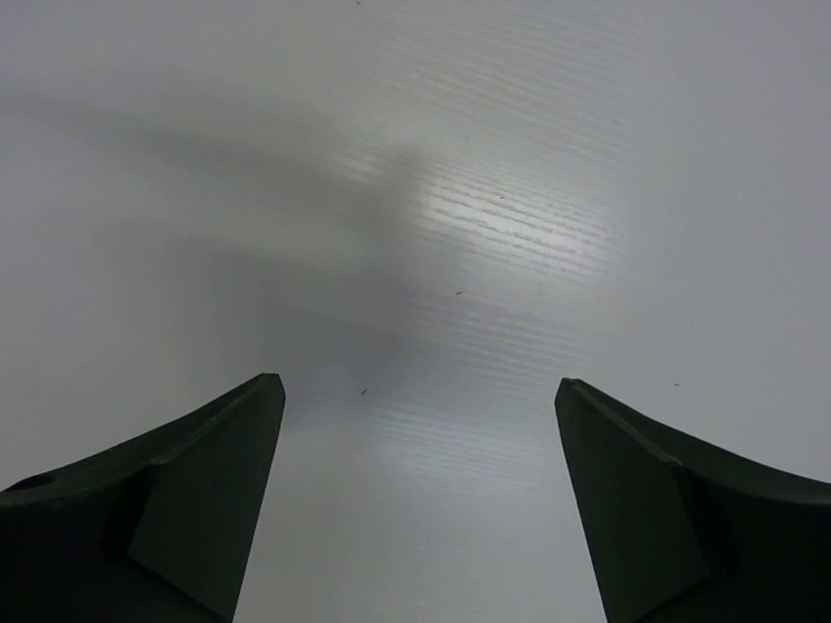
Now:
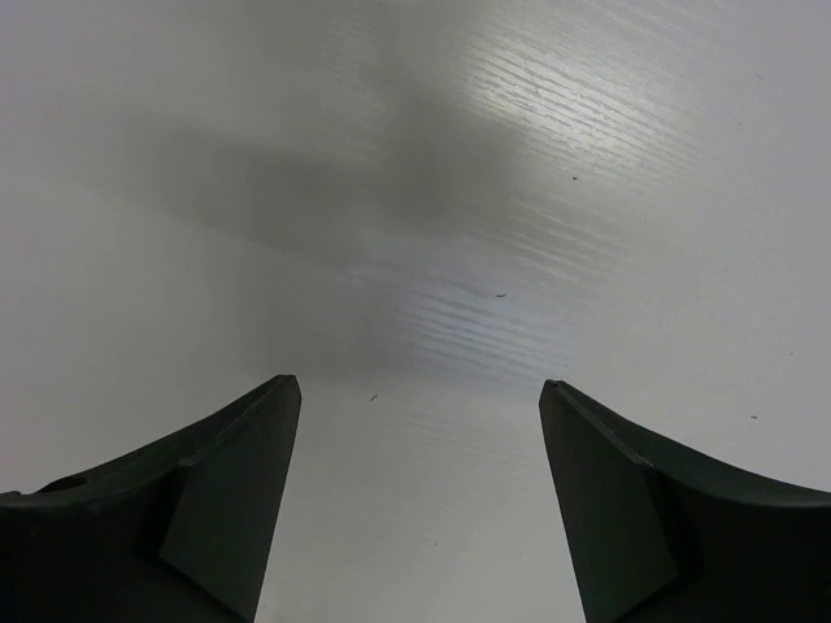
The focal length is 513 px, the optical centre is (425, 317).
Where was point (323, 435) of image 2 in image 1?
[322, 432]
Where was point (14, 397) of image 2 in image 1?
[52, 417]
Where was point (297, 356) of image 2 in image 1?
[299, 357]
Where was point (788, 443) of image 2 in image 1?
[710, 406]
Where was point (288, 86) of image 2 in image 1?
[293, 145]
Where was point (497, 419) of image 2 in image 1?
[468, 404]
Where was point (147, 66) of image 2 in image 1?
[192, 137]
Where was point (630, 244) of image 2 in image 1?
[549, 244]
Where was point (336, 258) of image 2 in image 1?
[329, 270]
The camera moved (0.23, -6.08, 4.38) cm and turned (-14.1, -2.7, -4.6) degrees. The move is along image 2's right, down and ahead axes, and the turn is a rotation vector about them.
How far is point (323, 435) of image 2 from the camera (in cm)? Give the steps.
Same point in image 1: (322, 432)
Lens distortion: small
With the camera's turn undone = (322, 432) rotated by (14.1, 2.7, 4.6) degrees = (345, 296)
Shift in y = 296 − 435 = -139 px
Pixels from centre = 296 − 317 = -21 px
Depth = (focal length × move down − pixels from centre × move ahead) ÷ shift = (513 × (-6.08) − (-21) × 4.38) ÷ (-139) = (-3119.04 − (-91.98)) ÷ (-139) = -3027.06 ÷ (-139) = 21.8 cm
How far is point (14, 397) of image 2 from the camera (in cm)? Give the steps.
Same point in image 1: (52, 417)
Lens distortion: small
With the camera's turn undone = (52, 417) rotated by (14.1, 2.7, 4.6) degrees = (90, 261)
Shift in y = 261 − 397 = -136 px
Pixels from centre = 261 − 317 = -56 px
Depth = (focal length × move down − pixels from centre × move ahead) ÷ shift = (513 × (-6.08) − (-56) × 4.38) ÷ (-136) = (-3119.04 − (-245.28)) ÷ (-136) = -2873.76 ÷ (-136) = 21.1 cm
